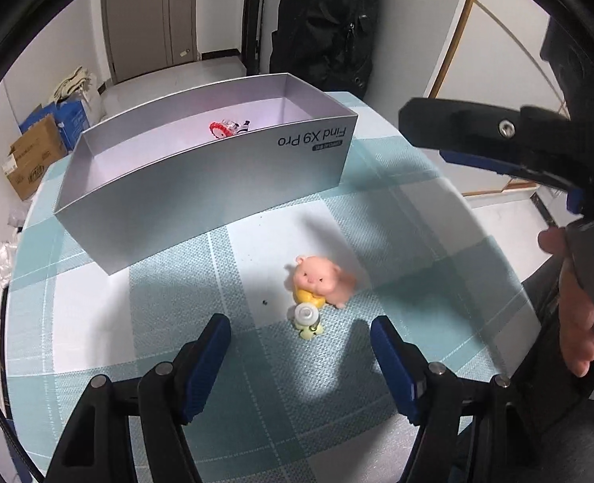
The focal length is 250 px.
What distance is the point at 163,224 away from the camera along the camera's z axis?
4.89 inches

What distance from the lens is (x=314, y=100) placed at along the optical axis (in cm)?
16.4

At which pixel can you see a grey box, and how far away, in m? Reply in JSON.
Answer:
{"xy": [204, 190], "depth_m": 0.124}

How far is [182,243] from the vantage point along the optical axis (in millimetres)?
144

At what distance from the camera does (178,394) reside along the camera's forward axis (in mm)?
60

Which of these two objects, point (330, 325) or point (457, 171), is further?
point (457, 171)

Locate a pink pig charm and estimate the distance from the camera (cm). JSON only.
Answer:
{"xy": [319, 284], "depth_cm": 11.7}

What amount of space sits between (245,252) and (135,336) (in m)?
0.083

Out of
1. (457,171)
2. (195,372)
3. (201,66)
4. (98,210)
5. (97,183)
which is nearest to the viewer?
(195,372)

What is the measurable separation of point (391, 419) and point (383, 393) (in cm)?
1.6

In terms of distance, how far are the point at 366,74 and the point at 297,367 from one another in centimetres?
51.3

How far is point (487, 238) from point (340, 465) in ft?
0.695

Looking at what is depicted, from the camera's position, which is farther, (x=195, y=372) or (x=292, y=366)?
(x=292, y=366)

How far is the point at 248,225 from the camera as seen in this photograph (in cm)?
15.7

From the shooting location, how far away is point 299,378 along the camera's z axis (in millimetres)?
106

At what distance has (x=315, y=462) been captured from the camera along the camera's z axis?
0.262 feet

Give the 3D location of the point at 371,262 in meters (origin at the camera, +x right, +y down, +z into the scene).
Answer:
(0.047, 0.013, 0.148)

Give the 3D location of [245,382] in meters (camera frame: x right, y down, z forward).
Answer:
(-0.025, 0.067, 0.102)

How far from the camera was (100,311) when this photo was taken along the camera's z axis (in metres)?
0.109
